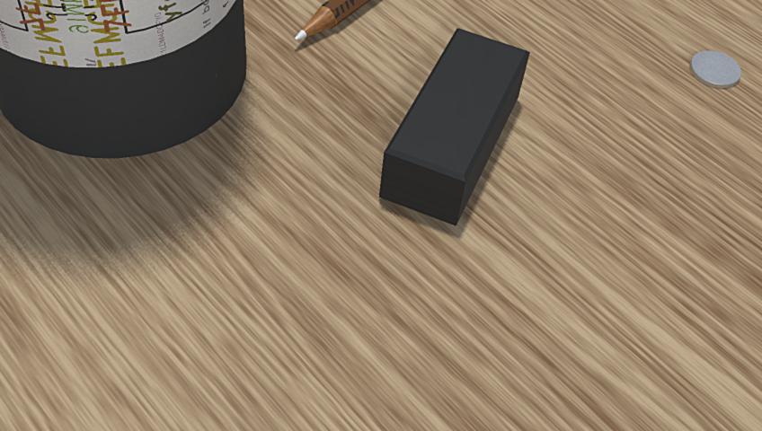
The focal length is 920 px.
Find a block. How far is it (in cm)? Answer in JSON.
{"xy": [453, 127], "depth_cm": 28.8}
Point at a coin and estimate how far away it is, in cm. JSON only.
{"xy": [715, 69], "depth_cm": 34.8}
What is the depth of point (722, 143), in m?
0.327
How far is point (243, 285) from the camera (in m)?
0.275
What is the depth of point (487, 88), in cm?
30.0
